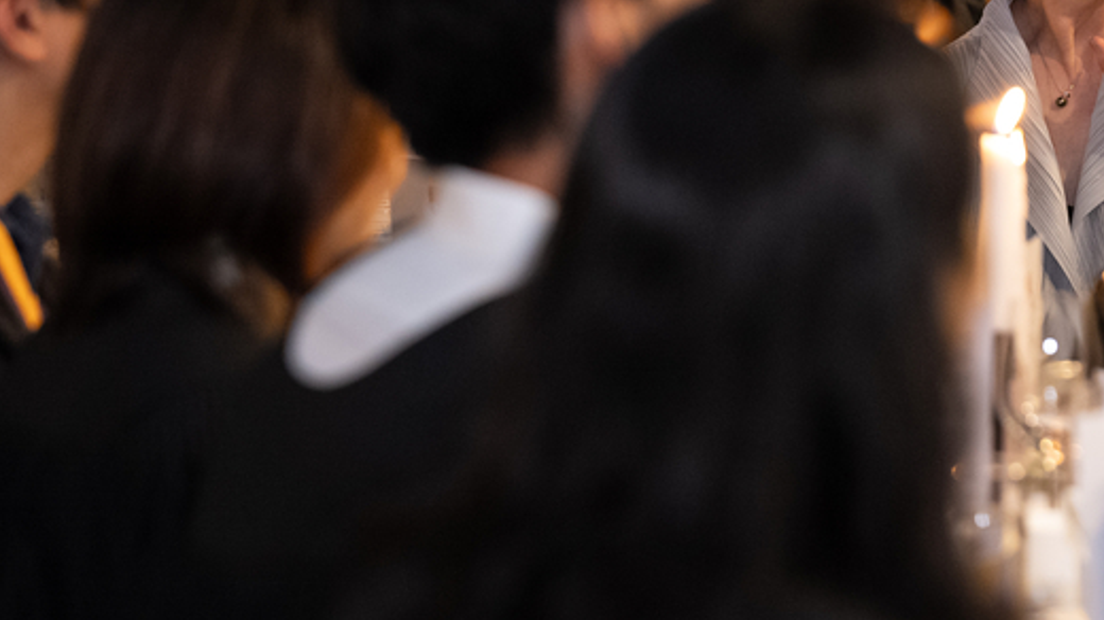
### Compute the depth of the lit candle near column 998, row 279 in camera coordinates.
roughly 1.94 meters

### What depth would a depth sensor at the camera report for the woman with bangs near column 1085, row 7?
roughly 2.80 meters

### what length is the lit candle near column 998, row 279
roughly 0.30 meters

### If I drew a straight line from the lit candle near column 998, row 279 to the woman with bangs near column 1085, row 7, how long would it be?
roughly 0.90 meters

